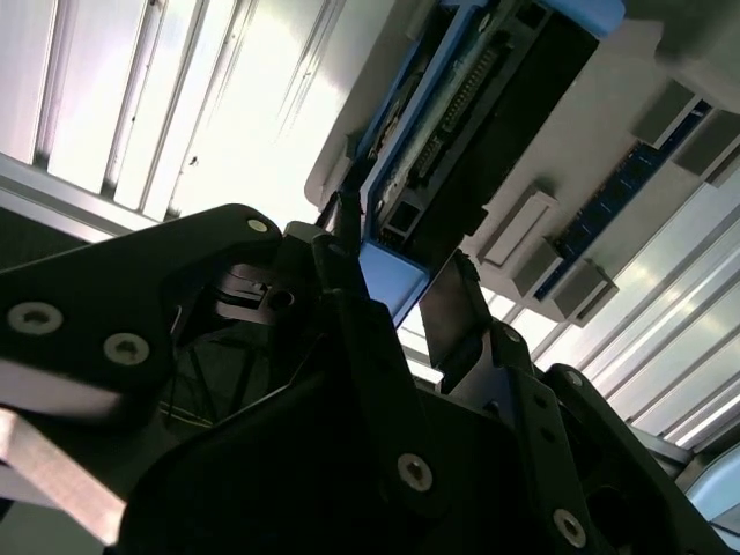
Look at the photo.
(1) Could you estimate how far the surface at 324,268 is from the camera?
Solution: 4.1 inches, roughly.
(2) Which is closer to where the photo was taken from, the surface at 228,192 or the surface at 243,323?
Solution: Closer: the surface at 243,323
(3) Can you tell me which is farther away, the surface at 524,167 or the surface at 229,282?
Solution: The surface at 524,167 is deeper.
